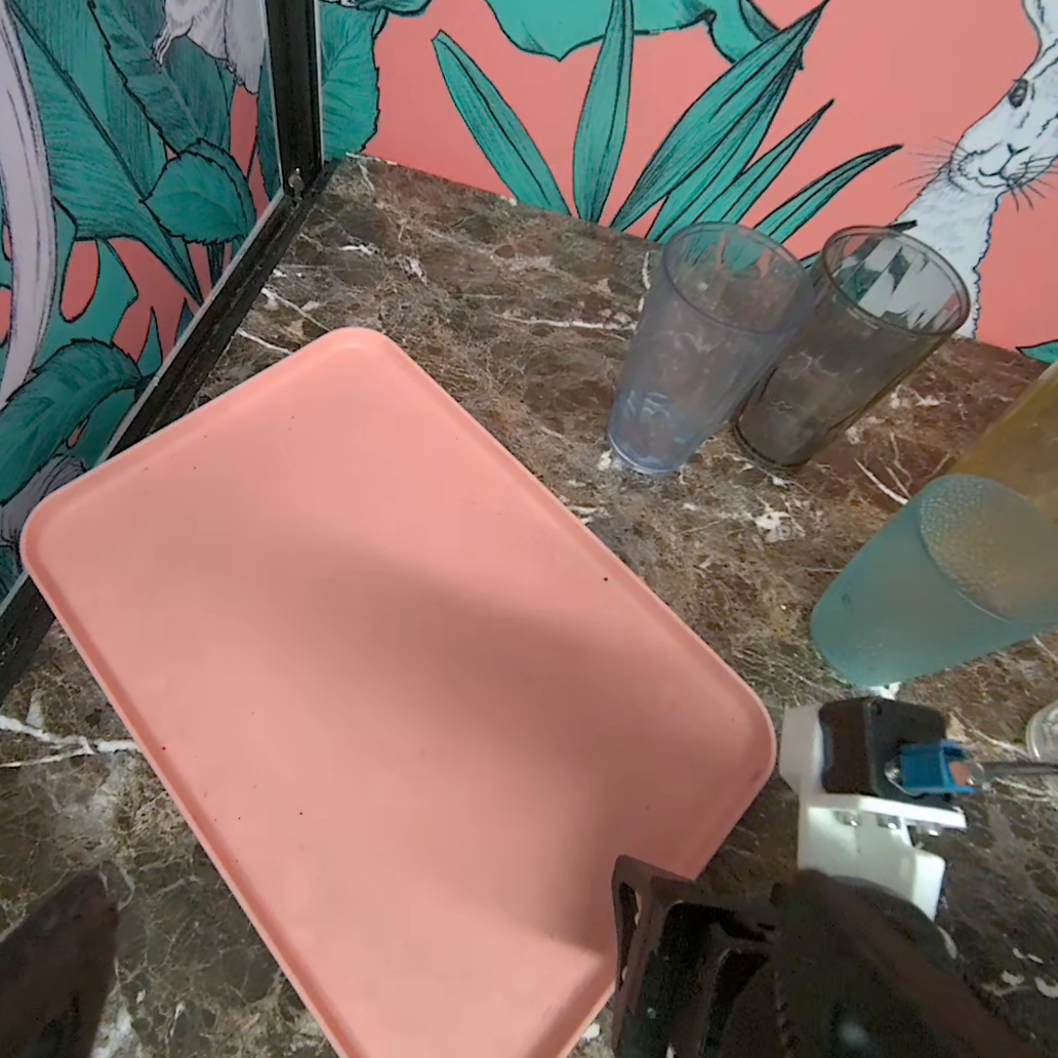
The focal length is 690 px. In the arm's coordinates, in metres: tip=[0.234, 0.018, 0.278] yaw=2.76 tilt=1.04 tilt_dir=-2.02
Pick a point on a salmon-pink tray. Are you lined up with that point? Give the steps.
Salmon-pink tray: pixel (379, 664)
Going straight down, the gripper lands at: (366, 970)
Error right in the image ~ 0.002 m
Error up in the image ~ 0.139 m
Image right, in the arm's axes = (cos(yaw), sin(yaw)) = (cos(2.76), sin(2.76)) = (-0.928, 0.372)
Image up, in the arm's axes = (-sin(yaw), cos(yaw)) = (-0.372, -0.928)
Move = error right * image right + error up * image up = 0.002 * (-0.928, 0.372) + 0.139 * (-0.372, -0.928) = (-0.054, -0.128) m
New position = tip + move = (0.234, 0.018) + (-0.054, -0.128) = (0.180, -0.110) m
Distance to move = sqrt((-0.054)**2 + (-0.128)**2) = 0.139 m
Lined up (within 0.02 m)? 0.139 >= 0.02, so no
